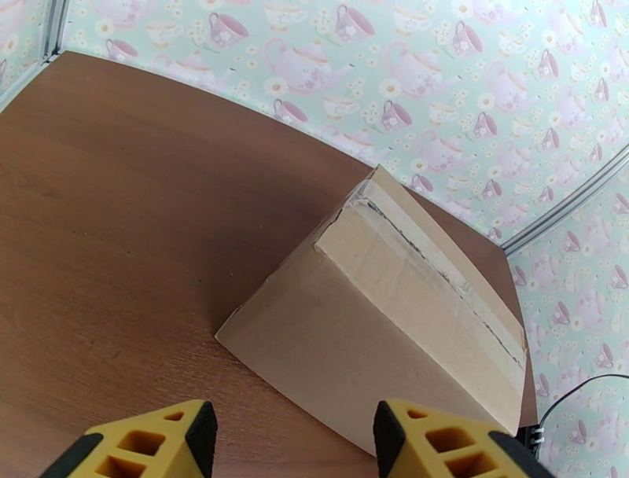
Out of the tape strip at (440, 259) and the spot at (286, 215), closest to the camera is the tape strip at (440, 259).
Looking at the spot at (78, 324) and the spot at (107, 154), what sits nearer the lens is the spot at (78, 324).
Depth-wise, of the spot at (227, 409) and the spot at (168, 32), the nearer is the spot at (227, 409).
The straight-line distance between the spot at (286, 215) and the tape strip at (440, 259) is 221 mm.
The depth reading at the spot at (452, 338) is 196 mm.
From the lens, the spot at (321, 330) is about 206 mm away.
